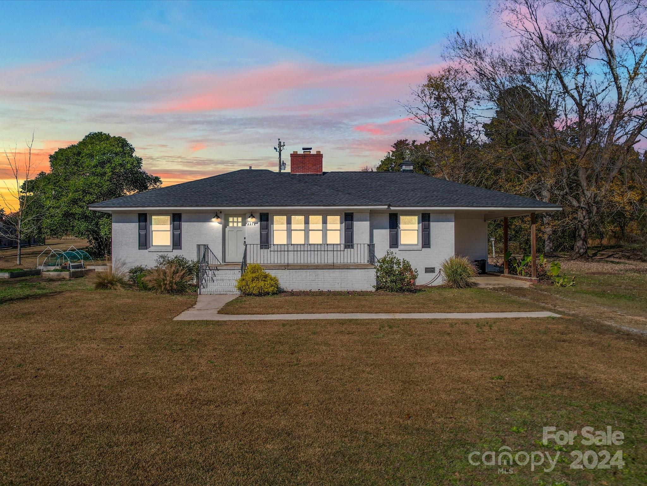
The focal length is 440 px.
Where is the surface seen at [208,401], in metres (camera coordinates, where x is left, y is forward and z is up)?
(1.56, 5.93, -2.16)

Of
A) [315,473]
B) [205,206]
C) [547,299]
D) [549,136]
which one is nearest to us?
[315,473]

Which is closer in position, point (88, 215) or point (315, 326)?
point (315, 326)

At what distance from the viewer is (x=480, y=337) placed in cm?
949

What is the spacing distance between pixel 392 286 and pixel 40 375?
1167 cm

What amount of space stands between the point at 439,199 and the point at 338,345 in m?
11.4

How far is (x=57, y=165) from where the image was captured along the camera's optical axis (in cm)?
3225

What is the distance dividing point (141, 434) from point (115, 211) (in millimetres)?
14786

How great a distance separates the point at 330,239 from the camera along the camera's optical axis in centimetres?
1812

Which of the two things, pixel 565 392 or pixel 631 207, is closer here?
pixel 565 392

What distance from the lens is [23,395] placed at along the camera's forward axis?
6.11 meters

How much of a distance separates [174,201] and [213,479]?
49.7 ft

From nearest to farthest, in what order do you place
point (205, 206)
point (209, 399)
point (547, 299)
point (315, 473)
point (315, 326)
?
point (315, 473), point (209, 399), point (315, 326), point (547, 299), point (205, 206)

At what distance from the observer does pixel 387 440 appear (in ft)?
16.0

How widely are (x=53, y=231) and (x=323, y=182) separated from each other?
2139 centimetres

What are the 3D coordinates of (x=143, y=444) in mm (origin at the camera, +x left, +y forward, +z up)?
(1961, 4754, -2192)

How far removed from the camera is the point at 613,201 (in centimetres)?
2502

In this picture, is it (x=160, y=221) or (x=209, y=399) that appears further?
(x=160, y=221)

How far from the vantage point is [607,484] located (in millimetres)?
4070

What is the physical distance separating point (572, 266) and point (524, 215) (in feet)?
21.9

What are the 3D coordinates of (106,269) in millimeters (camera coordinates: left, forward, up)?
(9231, 18594, -1123)

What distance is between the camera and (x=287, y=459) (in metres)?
4.47

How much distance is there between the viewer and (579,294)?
15547 millimetres
